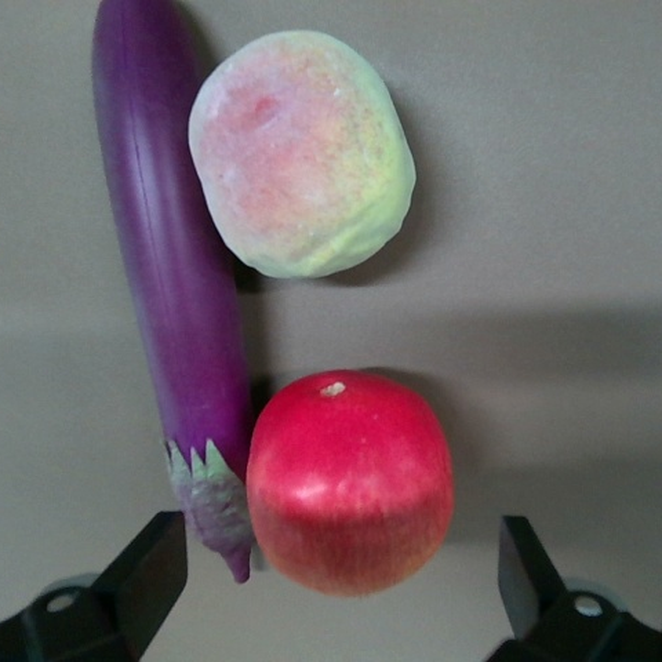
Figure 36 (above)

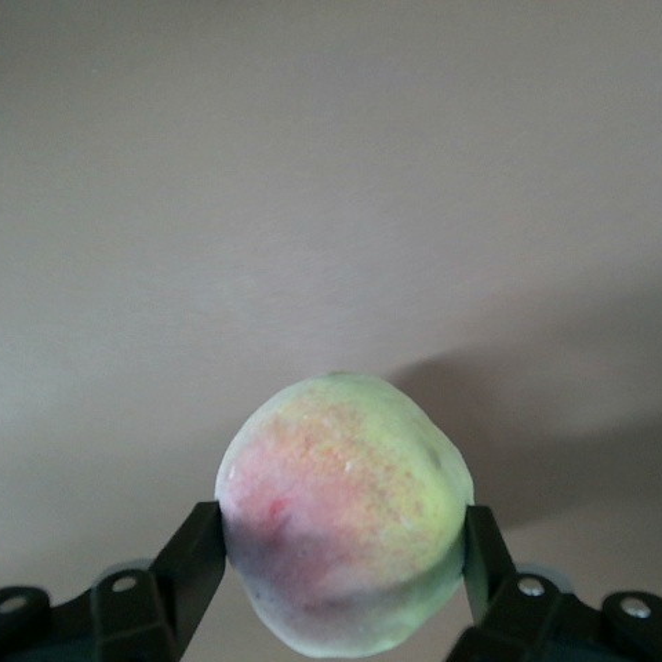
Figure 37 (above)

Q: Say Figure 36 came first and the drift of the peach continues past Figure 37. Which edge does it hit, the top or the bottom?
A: the bottom
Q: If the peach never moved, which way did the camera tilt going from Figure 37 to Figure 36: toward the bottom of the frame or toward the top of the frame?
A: toward the bottom of the frame
